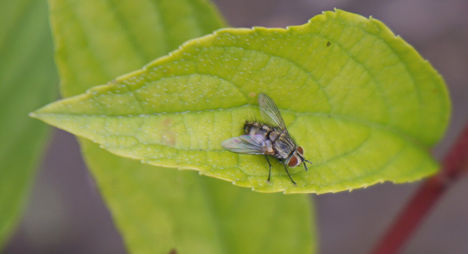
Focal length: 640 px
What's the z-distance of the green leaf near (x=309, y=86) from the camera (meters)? 0.073 m.
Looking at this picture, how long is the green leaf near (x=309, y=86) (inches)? 1.8 in.
